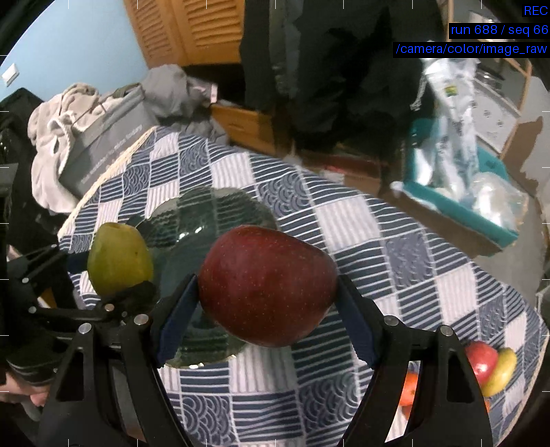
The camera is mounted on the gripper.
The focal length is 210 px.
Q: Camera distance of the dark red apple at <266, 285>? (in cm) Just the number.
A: 8.7
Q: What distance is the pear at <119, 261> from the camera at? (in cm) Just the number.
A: 13.0
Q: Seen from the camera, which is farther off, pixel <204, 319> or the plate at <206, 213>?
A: plate at <206, 213>
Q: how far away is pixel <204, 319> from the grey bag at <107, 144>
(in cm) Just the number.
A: 49.9
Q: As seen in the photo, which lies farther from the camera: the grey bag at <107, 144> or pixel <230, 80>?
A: pixel <230, 80>
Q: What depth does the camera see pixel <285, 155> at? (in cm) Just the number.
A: 86.7
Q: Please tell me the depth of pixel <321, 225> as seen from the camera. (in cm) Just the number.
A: 27.3
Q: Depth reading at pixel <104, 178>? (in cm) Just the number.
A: 40.4
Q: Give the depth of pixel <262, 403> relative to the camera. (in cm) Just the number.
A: 16.1
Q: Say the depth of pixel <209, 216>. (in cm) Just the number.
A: 32.6
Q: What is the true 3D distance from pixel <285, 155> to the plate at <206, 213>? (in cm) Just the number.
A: 62.7
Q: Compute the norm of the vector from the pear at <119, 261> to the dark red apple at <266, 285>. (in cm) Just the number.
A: 12.0
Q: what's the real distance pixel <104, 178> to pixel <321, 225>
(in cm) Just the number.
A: 50.2
